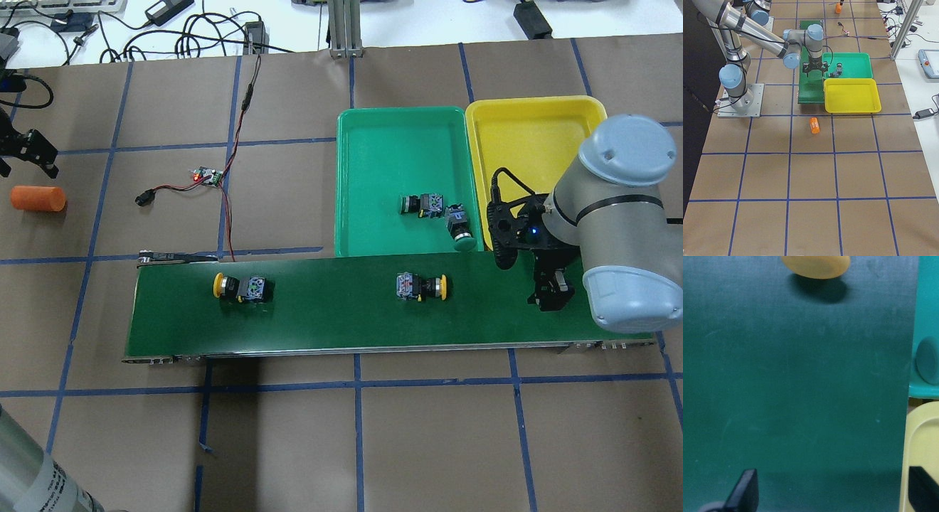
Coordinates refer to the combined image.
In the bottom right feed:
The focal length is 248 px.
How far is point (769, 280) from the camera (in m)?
0.151
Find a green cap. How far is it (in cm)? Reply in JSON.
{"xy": [931, 360], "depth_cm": 19.8}
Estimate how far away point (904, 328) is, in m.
0.156
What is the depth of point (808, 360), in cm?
15.8
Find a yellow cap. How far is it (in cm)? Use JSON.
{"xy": [814, 266], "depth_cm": 13.4}
